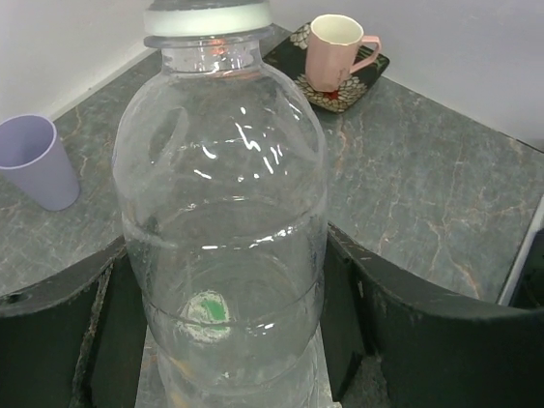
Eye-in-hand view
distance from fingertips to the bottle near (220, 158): 3 in
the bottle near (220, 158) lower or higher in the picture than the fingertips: higher
